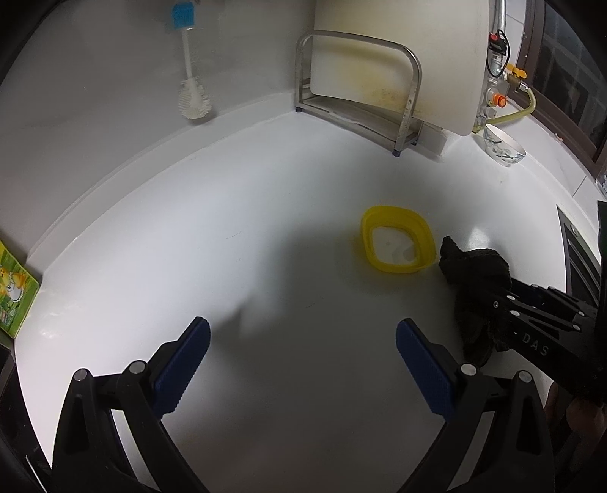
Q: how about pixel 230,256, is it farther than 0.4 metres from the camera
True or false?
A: False.
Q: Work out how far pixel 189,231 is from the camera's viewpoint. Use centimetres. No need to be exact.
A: About 22 centimetres.
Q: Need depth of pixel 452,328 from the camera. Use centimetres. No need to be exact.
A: About 17 centimetres.
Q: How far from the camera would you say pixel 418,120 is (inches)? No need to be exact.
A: About 12 inches.
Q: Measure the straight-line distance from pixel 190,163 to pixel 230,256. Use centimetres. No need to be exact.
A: About 18 centimetres.
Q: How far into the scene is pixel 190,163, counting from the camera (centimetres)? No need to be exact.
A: About 28 centimetres.
